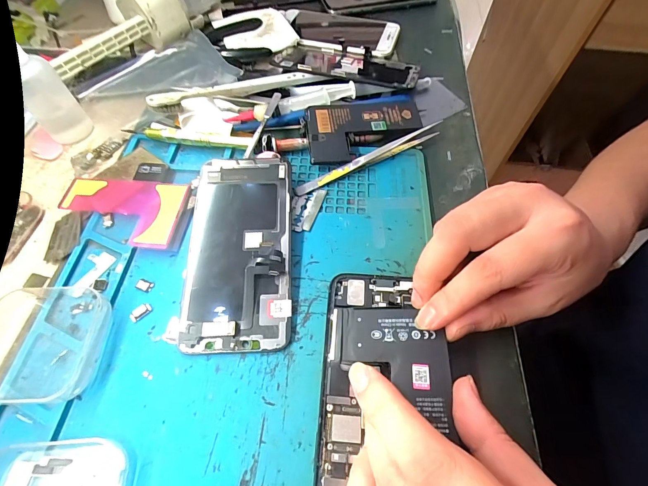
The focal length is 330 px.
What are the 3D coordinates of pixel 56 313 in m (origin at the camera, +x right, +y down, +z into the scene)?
(-0.167, 0.044, 0.204)

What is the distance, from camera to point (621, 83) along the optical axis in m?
1.09

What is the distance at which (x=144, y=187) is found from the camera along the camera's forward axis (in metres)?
0.25

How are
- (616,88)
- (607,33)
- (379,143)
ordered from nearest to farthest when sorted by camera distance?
(379,143), (607,33), (616,88)

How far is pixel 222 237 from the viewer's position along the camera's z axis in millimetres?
223

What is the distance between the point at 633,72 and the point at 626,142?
113.9 cm

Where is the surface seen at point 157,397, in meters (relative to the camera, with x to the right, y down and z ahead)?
(-0.093, 0.086, 0.182)

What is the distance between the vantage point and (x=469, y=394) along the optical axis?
0.16 metres

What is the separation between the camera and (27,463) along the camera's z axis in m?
0.16

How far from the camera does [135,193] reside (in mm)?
246

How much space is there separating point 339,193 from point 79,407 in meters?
0.21

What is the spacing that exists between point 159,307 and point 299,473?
127mm

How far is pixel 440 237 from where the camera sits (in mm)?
173

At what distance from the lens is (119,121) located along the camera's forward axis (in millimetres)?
305

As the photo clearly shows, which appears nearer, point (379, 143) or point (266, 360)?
point (266, 360)

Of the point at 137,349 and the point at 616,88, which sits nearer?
the point at 137,349

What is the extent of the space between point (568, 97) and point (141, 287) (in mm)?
1402

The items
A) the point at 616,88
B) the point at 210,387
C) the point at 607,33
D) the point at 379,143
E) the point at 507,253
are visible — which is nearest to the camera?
the point at 507,253

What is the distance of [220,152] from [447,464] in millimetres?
257

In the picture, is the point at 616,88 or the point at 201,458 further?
the point at 616,88

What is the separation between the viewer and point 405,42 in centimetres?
35.6

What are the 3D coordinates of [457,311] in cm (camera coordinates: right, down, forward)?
(7.1, 3.6, 17.3)

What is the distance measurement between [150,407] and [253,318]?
0.07m
